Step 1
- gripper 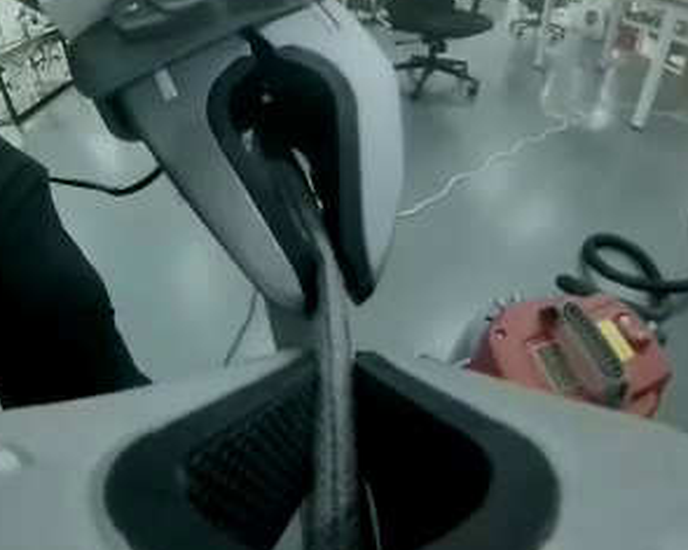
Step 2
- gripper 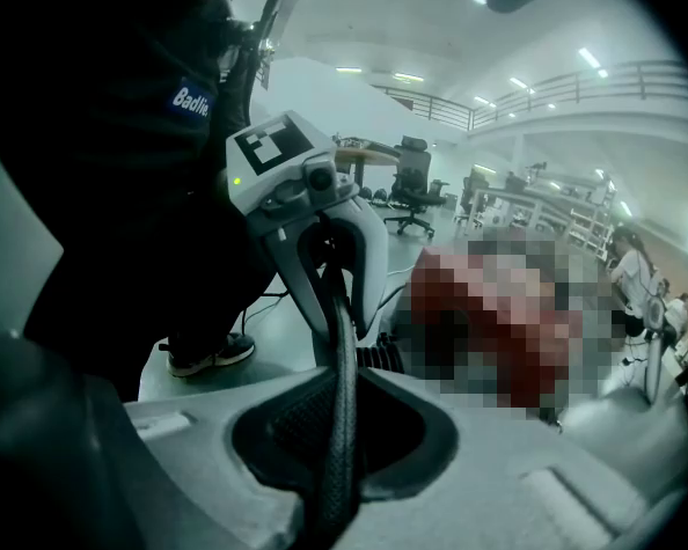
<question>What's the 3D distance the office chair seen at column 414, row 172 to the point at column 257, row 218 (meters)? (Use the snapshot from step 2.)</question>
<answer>About 2.42 m, straight-line.</answer>
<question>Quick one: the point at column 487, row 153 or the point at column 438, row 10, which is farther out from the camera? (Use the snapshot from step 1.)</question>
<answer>The point at column 438, row 10 is further.</answer>
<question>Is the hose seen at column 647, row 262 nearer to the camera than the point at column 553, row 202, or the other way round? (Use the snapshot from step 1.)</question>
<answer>That would be the hose seen at column 647, row 262.</answer>
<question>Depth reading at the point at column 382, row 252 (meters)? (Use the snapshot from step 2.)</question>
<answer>0.14 m or so.</answer>
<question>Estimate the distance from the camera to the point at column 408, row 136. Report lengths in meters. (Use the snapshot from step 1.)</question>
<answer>Its depth is about 1.57 m.</answer>
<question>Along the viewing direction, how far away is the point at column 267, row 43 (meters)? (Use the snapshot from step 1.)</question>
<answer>It's about 0.11 m away.</answer>
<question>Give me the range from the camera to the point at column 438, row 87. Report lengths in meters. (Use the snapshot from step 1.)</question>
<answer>Depth: 1.99 m.</answer>
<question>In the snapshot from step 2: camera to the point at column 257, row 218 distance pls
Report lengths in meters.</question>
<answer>It's about 0.14 m away.</answer>
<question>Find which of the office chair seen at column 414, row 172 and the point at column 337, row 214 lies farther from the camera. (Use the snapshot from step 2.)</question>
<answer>The office chair seen at column 414, row 172 is farther.</answer>
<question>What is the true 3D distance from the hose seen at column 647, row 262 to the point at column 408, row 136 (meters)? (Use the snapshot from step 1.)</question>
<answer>Roughly 1.13 m.</answer>
